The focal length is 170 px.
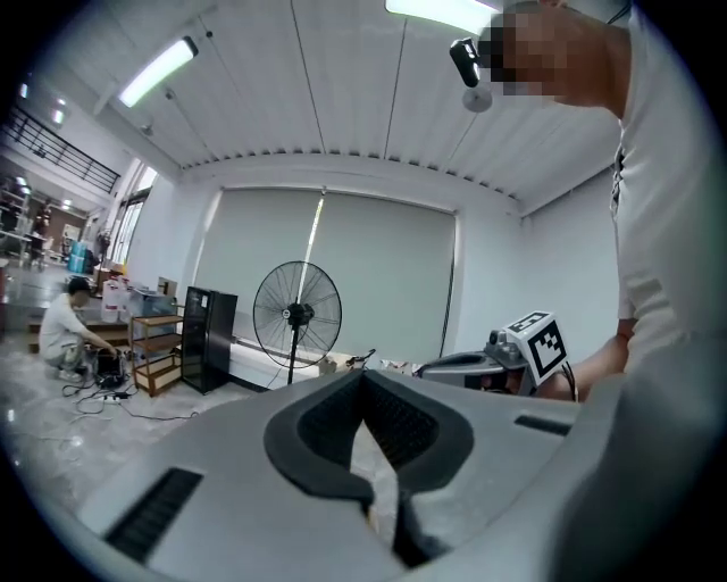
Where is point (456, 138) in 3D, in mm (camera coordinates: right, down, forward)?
(960, -1506, 1309)

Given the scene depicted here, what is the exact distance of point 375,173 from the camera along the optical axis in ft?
6.077

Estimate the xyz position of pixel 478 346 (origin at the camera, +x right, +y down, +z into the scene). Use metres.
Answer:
(1.316, 0.707, 1.663)

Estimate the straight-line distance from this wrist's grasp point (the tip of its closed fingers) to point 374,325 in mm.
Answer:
1854

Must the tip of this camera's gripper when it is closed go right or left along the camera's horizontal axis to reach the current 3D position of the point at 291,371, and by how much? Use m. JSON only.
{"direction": "left", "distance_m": 0.589}

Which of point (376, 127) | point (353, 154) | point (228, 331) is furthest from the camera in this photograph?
point (353, 154)

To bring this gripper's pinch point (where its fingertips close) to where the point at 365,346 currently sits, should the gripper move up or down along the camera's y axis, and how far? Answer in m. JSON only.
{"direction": "down", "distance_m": 0.654}

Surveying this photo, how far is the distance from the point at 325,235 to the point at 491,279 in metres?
2.093

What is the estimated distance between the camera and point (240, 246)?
203.5 cm

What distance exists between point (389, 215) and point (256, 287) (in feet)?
6.349

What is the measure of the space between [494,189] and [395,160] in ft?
4.721

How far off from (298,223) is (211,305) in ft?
4.568

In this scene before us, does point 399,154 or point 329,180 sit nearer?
point 399,154

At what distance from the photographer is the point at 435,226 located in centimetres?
208.3

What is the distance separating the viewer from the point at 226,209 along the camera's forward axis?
2102 millimetres

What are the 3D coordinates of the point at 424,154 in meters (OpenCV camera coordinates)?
(0.713, -1.513, 1.643)

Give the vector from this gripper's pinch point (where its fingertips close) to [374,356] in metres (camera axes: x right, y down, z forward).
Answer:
(0.108, 0.688, 1.557)

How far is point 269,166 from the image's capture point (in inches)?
72.82

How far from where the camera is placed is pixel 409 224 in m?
2.084

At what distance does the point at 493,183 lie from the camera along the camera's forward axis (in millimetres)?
1755

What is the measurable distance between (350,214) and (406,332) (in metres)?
1.610

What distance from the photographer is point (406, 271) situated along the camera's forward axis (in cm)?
200.1

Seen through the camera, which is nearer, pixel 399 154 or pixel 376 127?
pixel 376 127

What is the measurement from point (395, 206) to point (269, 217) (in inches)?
67.37

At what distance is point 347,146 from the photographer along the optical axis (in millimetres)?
1707

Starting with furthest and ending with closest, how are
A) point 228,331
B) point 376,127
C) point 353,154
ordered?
point 353,154 → point 228,331 → point 376,127

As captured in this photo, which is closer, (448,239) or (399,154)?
(399,154)
